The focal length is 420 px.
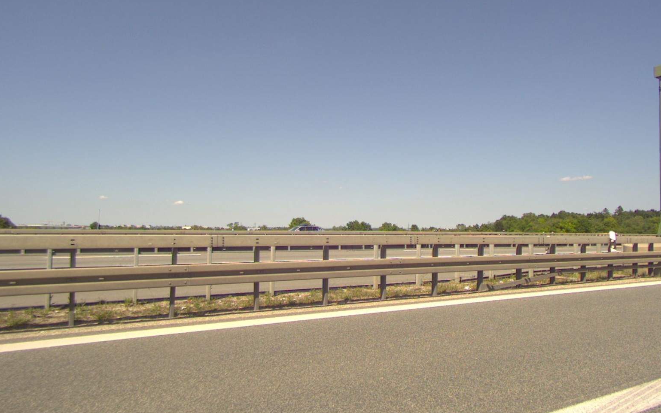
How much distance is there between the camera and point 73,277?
5.65 metres

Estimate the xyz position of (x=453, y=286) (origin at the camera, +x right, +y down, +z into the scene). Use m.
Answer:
(2.91, 1.84, 10.03)

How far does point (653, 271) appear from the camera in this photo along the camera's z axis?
13388 millimetres

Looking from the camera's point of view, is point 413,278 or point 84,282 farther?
point 413,278

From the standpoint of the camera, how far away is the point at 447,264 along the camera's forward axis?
881cm

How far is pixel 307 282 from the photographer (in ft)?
36.4

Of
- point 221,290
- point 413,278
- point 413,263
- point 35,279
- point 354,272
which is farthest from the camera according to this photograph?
point 413,278

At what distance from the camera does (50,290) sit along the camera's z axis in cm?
538

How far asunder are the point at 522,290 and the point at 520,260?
4.37ft

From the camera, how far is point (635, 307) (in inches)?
287

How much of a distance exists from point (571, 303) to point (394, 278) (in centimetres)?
505

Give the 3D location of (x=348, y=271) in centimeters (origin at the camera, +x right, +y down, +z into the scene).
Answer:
(32, 114, 763)

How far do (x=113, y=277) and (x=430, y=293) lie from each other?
587 cm

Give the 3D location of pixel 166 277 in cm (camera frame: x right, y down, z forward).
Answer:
(-241, 101, 614)

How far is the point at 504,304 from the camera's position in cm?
732

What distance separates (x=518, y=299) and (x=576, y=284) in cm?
291

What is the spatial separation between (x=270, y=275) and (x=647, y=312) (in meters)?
6.16

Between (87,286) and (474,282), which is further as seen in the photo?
(474,282)

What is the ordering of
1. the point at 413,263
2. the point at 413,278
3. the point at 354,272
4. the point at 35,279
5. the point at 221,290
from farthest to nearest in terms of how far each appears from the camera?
1. the point at 413,278
2. the point at 221,290
3. the point at 413,263
4. the point at 354,272
5. the point at 35,279

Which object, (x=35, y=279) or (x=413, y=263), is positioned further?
(x=413, y=263)

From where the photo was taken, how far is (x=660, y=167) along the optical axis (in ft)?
51.2

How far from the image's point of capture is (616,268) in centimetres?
1423

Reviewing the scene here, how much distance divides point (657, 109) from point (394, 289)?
44.2ft
